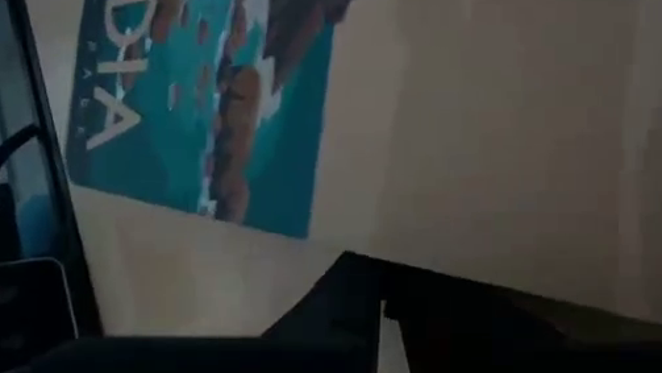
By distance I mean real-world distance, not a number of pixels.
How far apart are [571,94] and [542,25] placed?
12mm

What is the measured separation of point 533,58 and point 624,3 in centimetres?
1.5

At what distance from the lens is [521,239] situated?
0.073m

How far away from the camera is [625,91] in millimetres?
66

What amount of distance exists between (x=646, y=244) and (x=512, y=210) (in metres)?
0.021

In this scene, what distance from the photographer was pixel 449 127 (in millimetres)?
79

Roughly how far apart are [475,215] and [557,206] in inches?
0.53

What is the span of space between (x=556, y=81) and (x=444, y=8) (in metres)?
0.023

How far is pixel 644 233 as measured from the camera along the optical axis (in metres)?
0.067

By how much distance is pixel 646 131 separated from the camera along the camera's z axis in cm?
6.6

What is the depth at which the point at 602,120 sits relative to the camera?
0.068 m

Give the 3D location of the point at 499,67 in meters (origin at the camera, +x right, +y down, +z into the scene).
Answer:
(0.029, -0.021, 0.073)

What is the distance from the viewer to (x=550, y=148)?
0.071 meters

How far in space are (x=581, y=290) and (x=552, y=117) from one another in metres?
0.029

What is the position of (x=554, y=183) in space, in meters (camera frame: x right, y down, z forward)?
(0.038, 0.000, 0.071)

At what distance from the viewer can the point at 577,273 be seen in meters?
0.070

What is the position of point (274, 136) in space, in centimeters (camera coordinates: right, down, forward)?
(-1.4, -1.2, 10.6)

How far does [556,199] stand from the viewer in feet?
0.232
